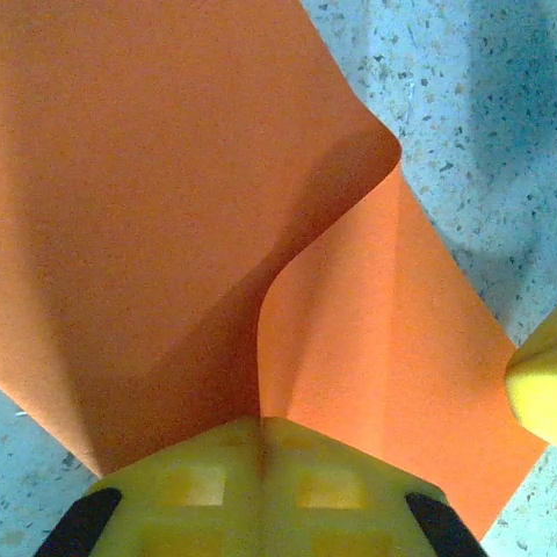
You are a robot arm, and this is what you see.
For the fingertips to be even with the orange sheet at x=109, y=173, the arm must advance 0.012 m.
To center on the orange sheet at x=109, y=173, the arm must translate left.
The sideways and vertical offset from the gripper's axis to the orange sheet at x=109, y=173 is 0.027 m left and 0.053 m up.
